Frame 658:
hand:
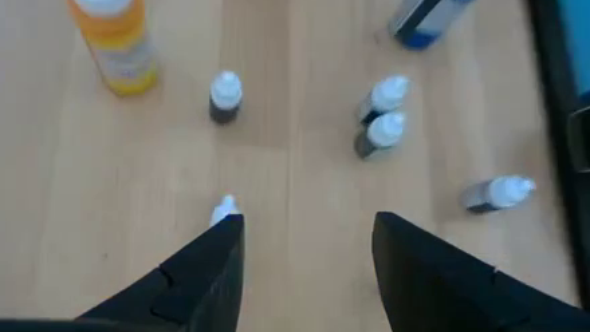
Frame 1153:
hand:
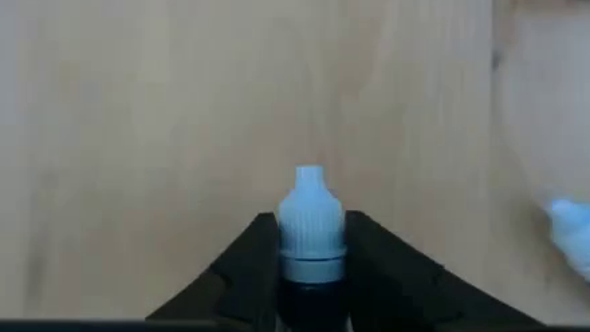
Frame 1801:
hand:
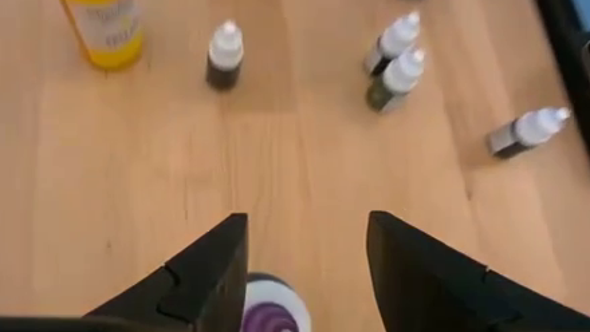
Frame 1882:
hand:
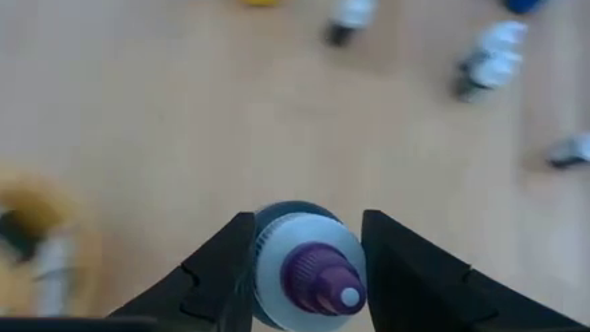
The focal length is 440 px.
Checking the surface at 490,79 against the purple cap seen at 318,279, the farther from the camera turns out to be the surface at 490,79.
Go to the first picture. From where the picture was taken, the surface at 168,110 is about 27 cm away.
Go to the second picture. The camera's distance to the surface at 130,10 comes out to 13 cm.
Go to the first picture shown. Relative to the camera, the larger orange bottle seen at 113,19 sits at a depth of 20 cm.
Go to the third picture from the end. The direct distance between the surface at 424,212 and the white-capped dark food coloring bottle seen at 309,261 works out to 7 cm.
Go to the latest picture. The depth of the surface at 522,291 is 30 cm.
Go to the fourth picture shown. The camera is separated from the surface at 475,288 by 7 cm.
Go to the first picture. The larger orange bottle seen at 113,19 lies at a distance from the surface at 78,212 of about 12 cm.
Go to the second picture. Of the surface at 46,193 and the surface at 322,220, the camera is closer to the surface at 322,220.
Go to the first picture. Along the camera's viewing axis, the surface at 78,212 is 24 cm out.
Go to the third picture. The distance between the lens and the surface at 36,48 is 23 cm.
